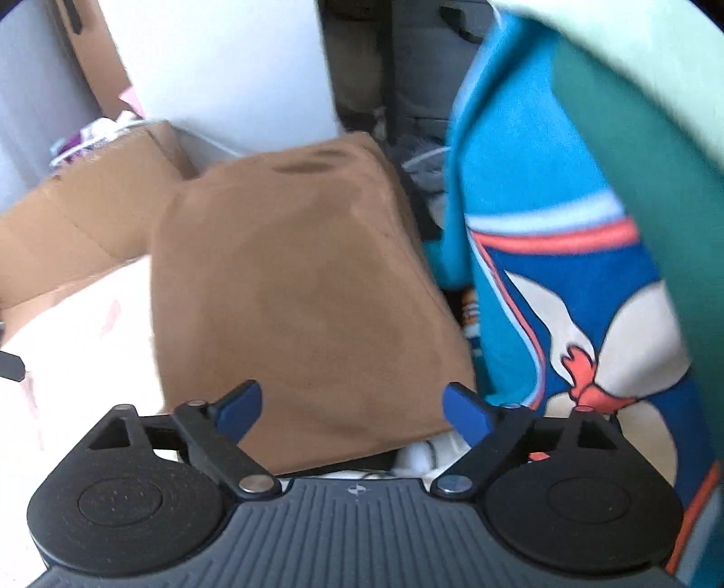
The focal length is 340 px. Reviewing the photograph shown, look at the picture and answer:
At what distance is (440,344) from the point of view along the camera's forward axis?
248 millimetres

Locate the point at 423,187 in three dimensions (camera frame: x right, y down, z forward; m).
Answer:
(0.096, -0.180, 0.478)

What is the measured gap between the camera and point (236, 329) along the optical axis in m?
0.265

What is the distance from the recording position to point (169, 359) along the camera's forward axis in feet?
0.855

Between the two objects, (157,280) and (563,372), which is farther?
(157,280)

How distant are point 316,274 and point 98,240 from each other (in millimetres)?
438

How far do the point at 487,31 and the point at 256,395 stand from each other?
0.613 meters

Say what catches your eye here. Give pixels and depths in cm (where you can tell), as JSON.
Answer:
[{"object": "green cloth", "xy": [634, 113]}, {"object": "teal printed garment", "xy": [561, 290], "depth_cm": 12.0}]

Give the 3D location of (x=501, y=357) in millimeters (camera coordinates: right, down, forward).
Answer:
(94, 34, 208)

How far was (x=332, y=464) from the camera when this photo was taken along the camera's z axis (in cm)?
26.2

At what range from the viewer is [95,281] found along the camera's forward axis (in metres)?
0.489

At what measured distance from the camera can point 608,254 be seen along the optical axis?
8.7 cm

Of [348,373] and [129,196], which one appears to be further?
[129,196]

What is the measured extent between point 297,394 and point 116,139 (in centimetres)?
38.7

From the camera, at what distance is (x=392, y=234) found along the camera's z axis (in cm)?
29.8

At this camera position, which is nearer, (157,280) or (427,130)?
(157,280)

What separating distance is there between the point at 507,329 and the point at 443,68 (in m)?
0.508

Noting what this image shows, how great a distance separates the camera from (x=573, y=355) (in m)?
0.122
